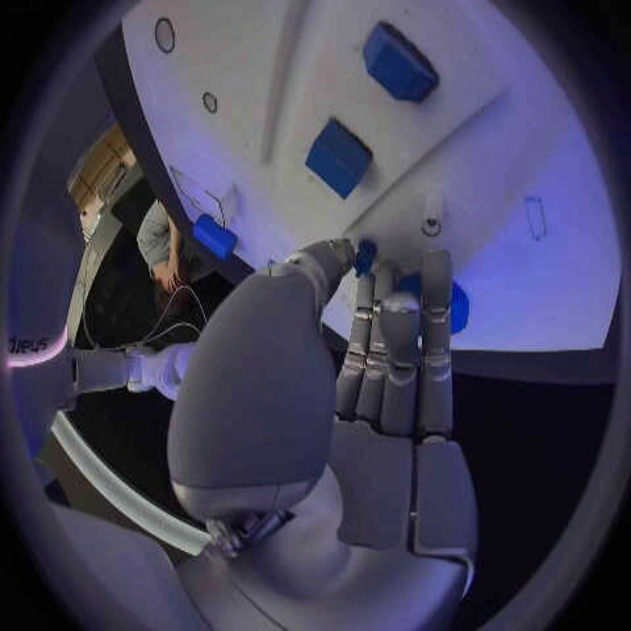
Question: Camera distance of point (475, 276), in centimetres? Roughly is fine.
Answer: 8

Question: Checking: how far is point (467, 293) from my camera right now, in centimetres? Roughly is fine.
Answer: 10

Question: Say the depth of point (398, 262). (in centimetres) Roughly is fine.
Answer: 12

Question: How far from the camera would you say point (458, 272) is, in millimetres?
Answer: 92

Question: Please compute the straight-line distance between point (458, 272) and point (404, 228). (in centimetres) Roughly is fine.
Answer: 4

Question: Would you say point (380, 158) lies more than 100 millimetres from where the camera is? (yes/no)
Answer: No

